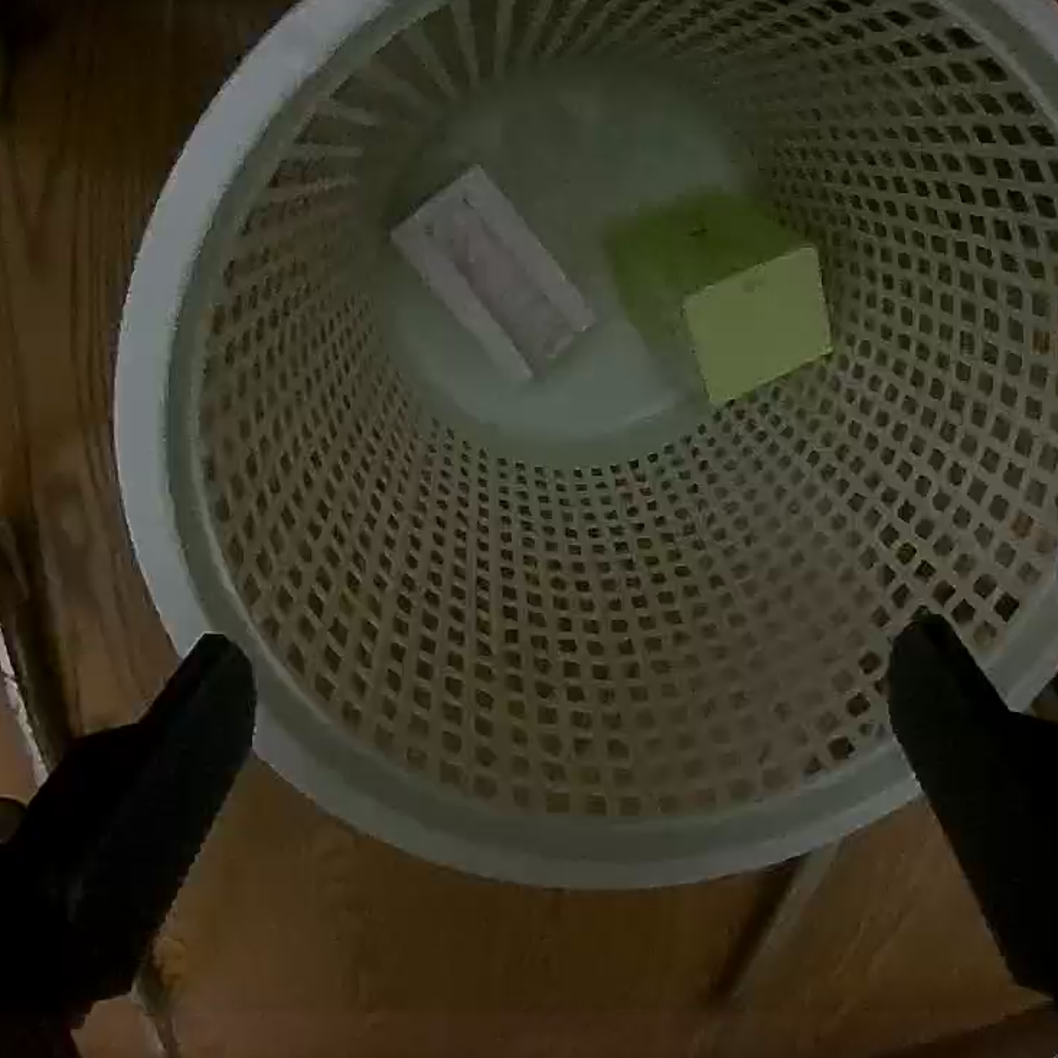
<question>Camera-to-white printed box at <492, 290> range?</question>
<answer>14.6 inches.</answer>
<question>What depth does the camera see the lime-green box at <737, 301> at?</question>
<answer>12.3 inches.</answer>
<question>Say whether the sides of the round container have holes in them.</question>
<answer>Yes, they do</answer>
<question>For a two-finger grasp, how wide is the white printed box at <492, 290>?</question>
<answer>1.9 inches.</answer>
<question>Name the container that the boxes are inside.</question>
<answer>A round plastic basket</answer>
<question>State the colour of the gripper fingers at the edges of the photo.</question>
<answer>The gripper fingers are black.</answer>
